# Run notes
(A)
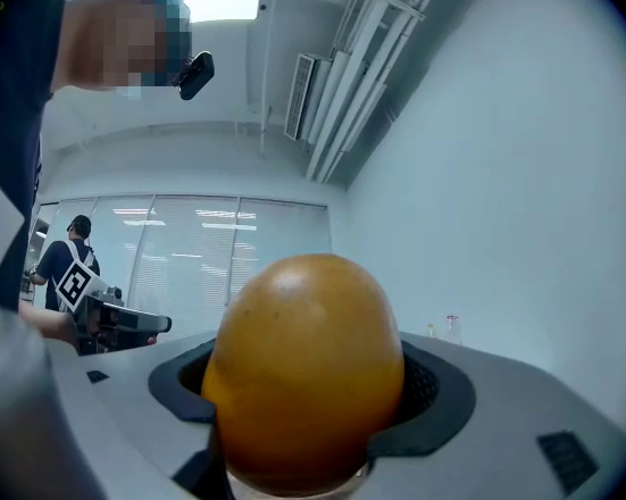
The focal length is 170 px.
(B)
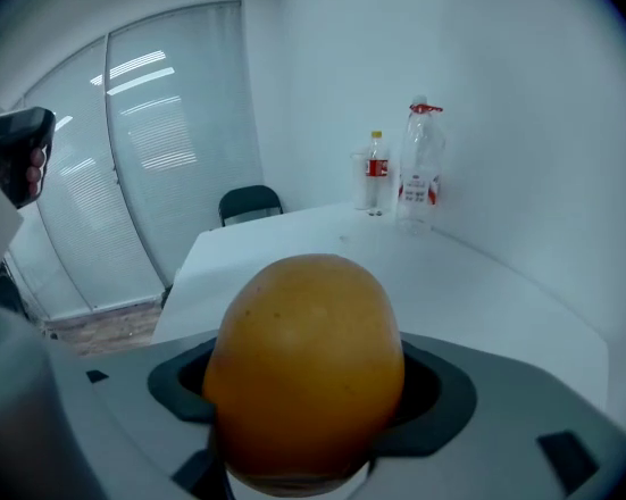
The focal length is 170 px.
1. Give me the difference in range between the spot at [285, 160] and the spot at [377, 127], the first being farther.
0.72 m
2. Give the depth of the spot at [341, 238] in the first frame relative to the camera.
2.12 m
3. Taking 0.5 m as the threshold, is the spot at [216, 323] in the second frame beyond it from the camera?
No
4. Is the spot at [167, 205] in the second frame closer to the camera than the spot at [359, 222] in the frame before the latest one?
Yes
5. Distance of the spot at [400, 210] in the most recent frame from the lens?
0.40 m
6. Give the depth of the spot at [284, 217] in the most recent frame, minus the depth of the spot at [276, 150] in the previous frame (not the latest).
-1.76 m
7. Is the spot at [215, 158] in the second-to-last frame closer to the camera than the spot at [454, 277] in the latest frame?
No
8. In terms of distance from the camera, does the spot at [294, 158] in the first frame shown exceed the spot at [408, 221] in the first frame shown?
Yes
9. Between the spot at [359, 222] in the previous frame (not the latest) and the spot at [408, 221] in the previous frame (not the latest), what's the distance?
0.79 m
